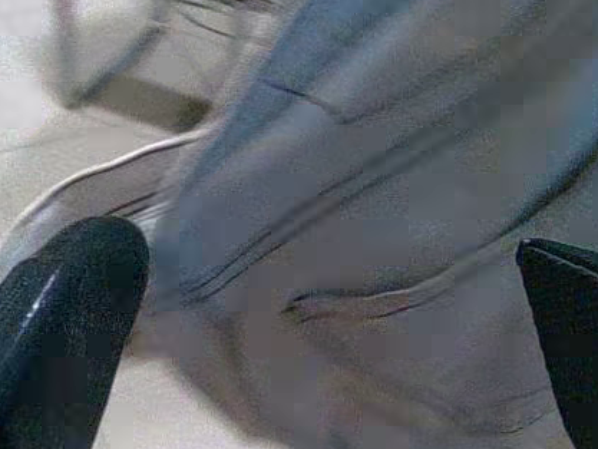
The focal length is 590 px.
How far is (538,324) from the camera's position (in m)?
0.101

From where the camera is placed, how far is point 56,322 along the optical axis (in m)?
0.069

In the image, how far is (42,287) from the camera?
71 mm

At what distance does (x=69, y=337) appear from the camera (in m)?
0.072

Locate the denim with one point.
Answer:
(413, 139)

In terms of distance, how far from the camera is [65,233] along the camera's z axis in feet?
0.287

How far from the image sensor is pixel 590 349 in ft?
0.279

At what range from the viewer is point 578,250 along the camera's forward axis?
9.3cm
